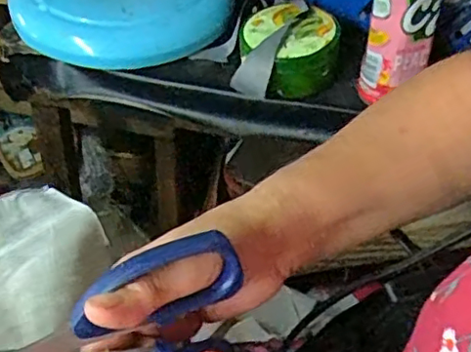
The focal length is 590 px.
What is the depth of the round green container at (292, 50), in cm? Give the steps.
Endpoints: (239, 46), (339, 46)
True size ≈ 10.7 cm
Size in pixels = 339 - 239 = 100 px
Depth = focal length · true size / size in pixels = 590 · 10.7 / 100 = 63.1 cm
